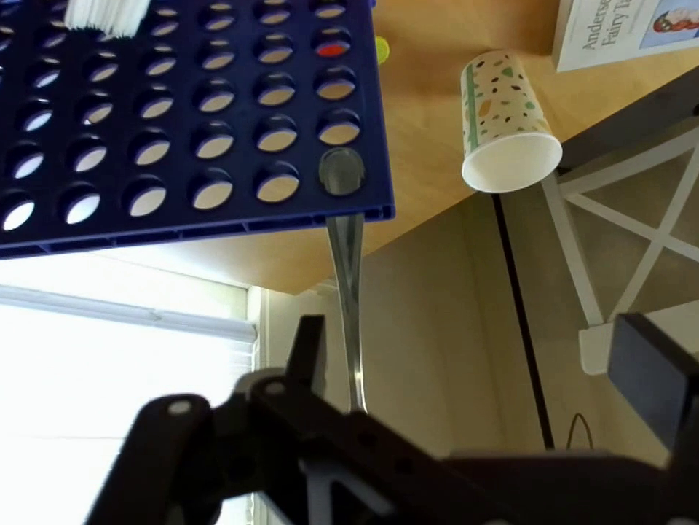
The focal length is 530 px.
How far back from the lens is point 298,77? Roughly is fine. 12 inches
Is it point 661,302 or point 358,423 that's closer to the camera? point 358,423
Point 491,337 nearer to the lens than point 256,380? no
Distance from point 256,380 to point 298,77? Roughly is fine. 9 inches
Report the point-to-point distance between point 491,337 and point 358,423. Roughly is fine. 51 inches
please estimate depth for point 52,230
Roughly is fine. 11 inches
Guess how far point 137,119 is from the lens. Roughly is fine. 12 inches
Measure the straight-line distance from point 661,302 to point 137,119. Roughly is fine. 41 inches
